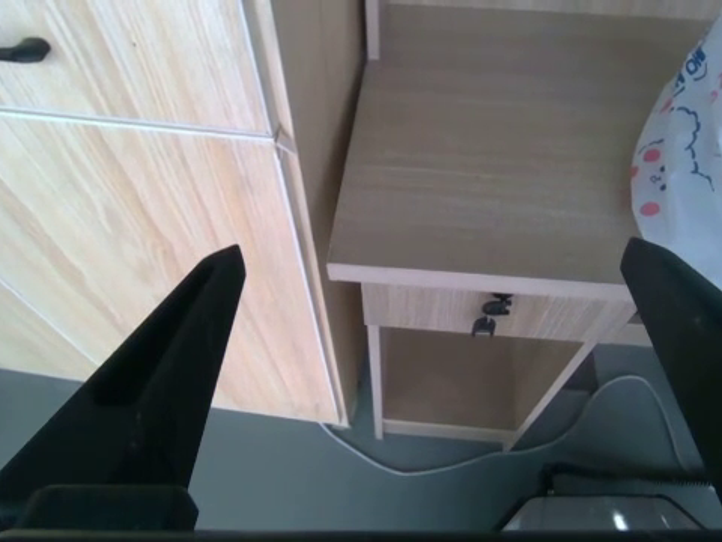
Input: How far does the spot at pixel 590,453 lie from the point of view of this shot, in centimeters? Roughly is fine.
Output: 105 centimeters.
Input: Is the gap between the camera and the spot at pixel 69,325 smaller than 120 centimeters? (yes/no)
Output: Yes.
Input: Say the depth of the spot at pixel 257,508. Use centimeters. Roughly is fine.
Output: 103 centimeters.
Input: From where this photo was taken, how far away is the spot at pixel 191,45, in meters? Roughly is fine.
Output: 0.35 meters.
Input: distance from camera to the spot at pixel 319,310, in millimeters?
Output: 647 millimeters.
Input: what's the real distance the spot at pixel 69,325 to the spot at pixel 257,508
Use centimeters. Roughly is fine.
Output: 52 centimeters.
